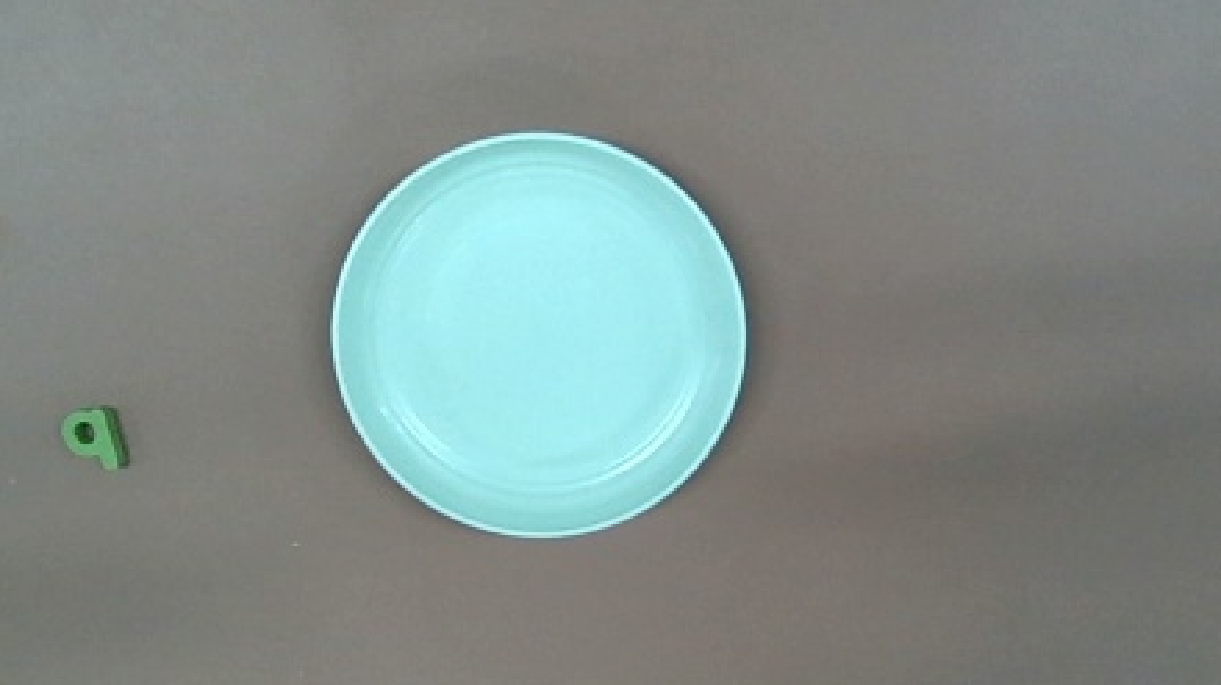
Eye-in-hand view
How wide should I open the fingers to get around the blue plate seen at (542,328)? 20 centimetres
